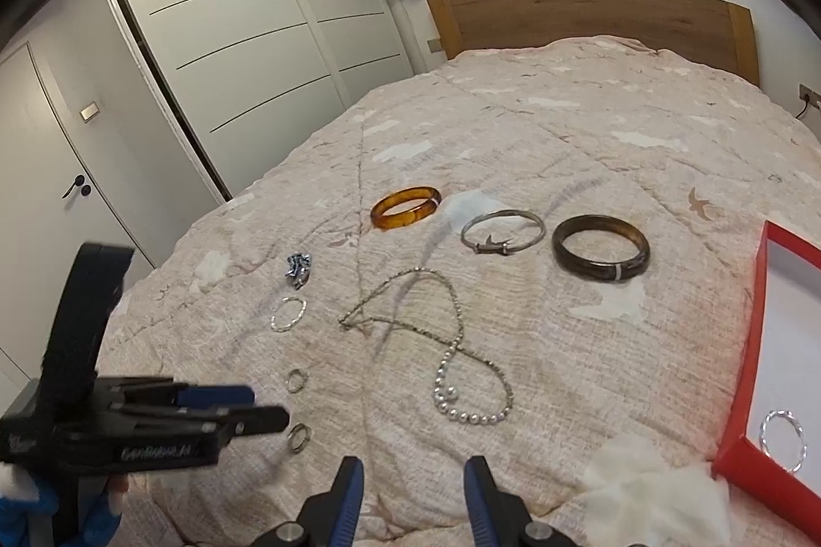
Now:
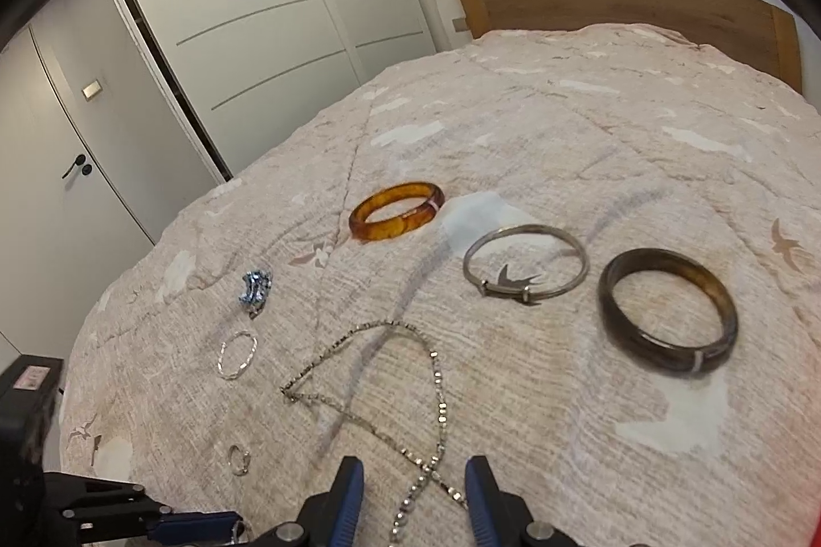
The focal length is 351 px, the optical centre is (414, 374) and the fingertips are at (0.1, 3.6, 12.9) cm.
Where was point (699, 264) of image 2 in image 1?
[624, 221]
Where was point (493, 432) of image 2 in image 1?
[492, 320]
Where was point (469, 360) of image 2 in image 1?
[473, 286]
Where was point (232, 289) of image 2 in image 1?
[276, 269]
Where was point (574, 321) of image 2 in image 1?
[537, 258]
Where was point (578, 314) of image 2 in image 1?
[539, 254]
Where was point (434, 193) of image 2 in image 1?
[433, 194]
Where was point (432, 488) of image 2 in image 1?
[458, 355]
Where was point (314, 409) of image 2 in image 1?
[366, 329]
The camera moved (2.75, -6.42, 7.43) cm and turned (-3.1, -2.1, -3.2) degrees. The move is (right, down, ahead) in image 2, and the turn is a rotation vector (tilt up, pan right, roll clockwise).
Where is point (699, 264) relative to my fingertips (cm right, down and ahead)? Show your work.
Match in image 1: (624, 221)
Lens distortion: too large to triangulate
Depth: about 13.2 cm
Right of the camera: about 15.0 cm
Down from the camera: about -5.8 cm
From the fingertips = (right, down, depth) - fingertips = (15.0, -5.8, 13.2) - (0.1, 3.6, 12.9) = (14.9, -9.4, 0.3) cm
Between the fingers? no
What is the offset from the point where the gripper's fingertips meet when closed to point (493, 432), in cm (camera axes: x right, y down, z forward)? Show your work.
Match in image 1: (492, 320)
Lens distortion: small
With the camera's turn undone = (492, 320) rotated by (3.1, 2.1, 3.2) degrees = (510, 305)
Disparity in y = 305 - 432 = -127 px
Pixels from centre = 305 - 374 = -69 px
Depth = (focal length * move down - pixels from centre * move ahead) / disparity = (351 * (-6.42) - (-69) * 7.43) / (-127) = (-2253.42 - (-512.67)) / (-127) = -1740.75 / (-127) = 13.7 cm
Right of the camera = (x - centre x) * depth / focal length = (493 - 414) * 13.7 / 351 = 3.1 cm
Down from the camera = (y - centre y) * depth / focal length = (432 - 374) * 13.7 / 351 = 2.3 cm
From the fingertips = (right, down, depth) - fingertips = (3.1, 2.3, 13.7) - (0.1, 3.6, 12.9) = (3.0, -1.3, 0.8) cm
Between the fingers? maybe
